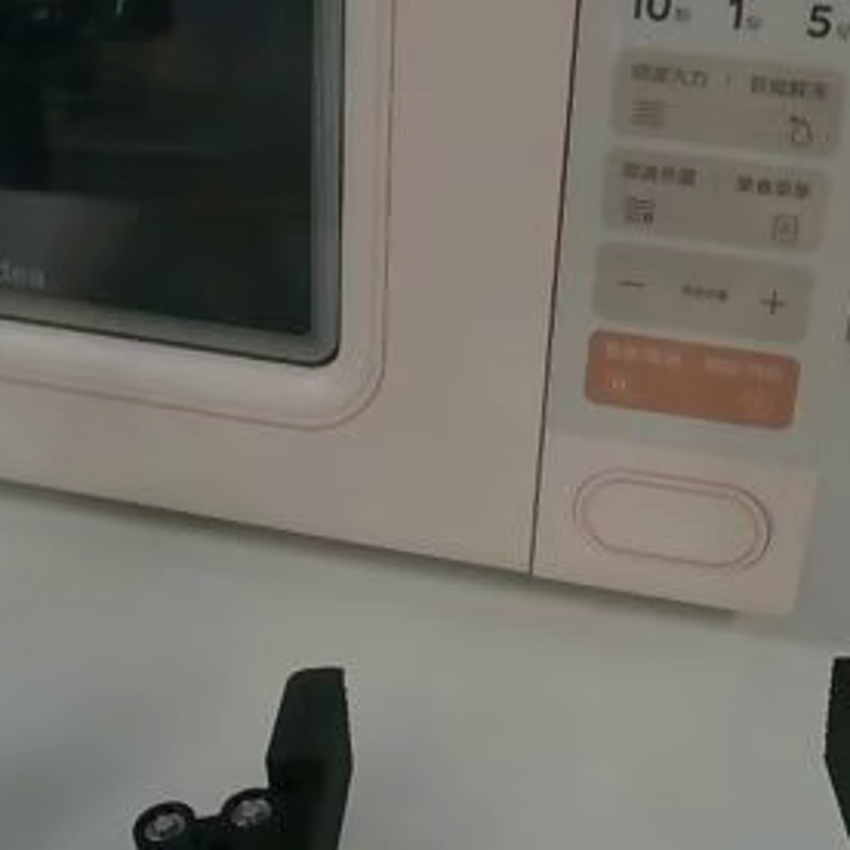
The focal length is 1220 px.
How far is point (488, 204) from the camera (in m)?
0.33
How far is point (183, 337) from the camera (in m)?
0.38
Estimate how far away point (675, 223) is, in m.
0.32
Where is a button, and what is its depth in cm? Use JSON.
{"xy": [672, 522], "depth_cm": 35.7}
